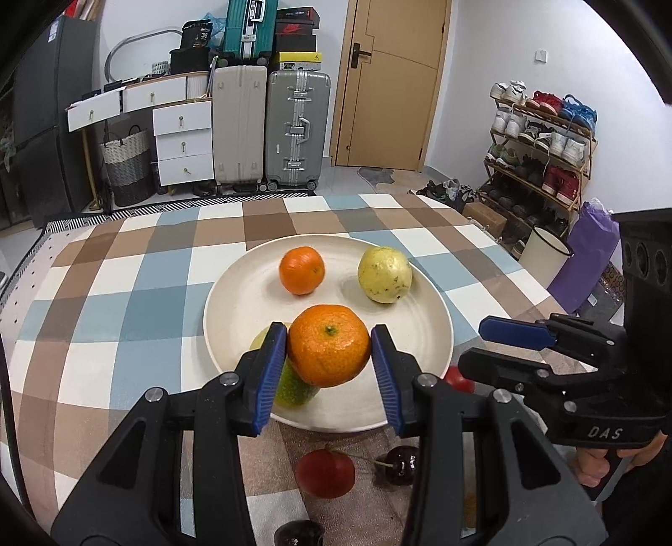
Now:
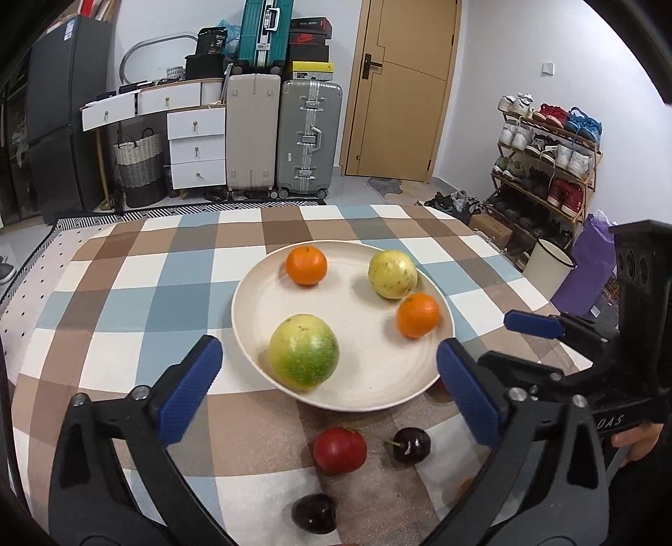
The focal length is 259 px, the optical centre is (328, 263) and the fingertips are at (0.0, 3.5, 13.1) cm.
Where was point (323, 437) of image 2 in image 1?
[307, 460]
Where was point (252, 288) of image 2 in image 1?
[227, 291]
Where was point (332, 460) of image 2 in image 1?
[316, 483]
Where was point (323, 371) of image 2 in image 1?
[308, 388]
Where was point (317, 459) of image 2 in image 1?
[301, 483]
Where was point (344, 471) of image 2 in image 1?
[330, 495]
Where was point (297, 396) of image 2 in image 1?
[278, 417]
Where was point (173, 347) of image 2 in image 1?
[149, 357]
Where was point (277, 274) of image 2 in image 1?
[255, 275]
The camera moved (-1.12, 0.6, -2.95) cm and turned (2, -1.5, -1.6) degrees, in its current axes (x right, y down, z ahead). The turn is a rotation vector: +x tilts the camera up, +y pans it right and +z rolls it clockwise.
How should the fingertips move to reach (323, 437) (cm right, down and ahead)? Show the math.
Match in image 1: (307, 460)
Lens distortion: too large to triangulate
Depth ≈ 14.6 cm
Right of the camera ≈ -0.3 cm
Down from the camera ≈ 11.7 cm
Offset = (right, down, depth) - fingertips = (-0.3, 11.7, 14.6) - (0.0, 3.5, 13.1) = (-0.3, 8.2, 1.5) cm
If I closed now, would that point be between the fingertips? no
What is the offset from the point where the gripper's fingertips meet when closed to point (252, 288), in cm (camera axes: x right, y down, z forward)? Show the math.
Match in image 1: (227, 291)
Lens distortion: too large to triangulate
Depth ≈ 27.8 cm
Right of the camera ≈ -8.5 cm
Down from the camera ≈ 2.7 cm
Offset = (right, down, depth) - fingertips = (-8.5, 2.7, 27.8) - (0.0, 3.5, 13.1) = (-8.5, -0.8, 14.7) cm
If I closed now, would that point be between the fingertips? no
